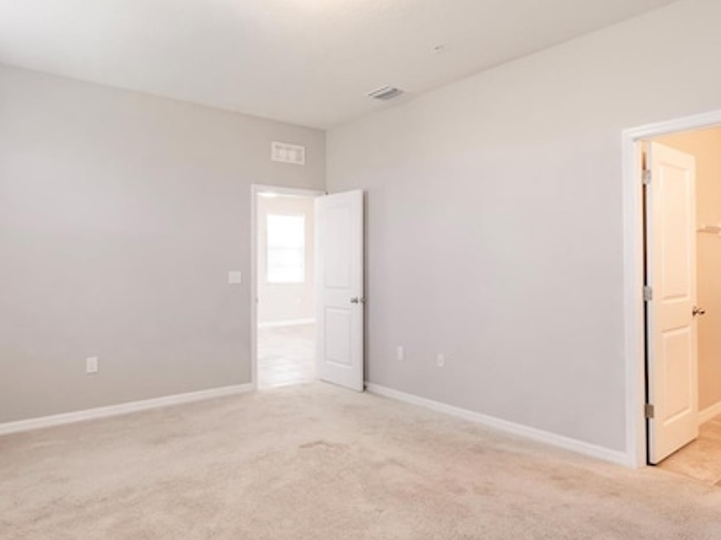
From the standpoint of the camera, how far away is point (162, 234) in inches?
190

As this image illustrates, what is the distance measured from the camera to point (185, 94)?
4.73m

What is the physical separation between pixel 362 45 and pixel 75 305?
3.13m

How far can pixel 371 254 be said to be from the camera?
209 inches

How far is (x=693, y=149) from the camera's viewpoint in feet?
12.9

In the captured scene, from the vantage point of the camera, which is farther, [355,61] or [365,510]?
[355,61]

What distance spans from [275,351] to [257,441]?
3.97 meters

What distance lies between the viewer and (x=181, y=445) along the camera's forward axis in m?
3.76

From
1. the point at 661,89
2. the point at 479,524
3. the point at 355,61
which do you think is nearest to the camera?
the point at 479,524

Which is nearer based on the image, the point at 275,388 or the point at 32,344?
the point at 32,344

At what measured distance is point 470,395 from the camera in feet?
13.9

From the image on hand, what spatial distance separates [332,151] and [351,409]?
2874mm

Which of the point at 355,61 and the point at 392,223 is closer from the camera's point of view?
the point at 355,61

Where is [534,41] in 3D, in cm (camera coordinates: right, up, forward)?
(120, 158, 350)

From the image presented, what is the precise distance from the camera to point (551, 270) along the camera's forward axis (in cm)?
360

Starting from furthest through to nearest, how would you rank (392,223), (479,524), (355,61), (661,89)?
(392,223) → (355,61) → (661,89) → (479,524)

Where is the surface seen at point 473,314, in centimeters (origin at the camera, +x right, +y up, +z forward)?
(93, -36, 419)

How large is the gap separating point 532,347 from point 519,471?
0.94 metres

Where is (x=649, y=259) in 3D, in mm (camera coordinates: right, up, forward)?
(1834, 68, 3198)

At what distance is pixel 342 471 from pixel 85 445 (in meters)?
1.94

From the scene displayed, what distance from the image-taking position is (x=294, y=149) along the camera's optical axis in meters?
5.68

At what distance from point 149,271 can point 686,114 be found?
431 centimetres

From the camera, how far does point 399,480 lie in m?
3.05
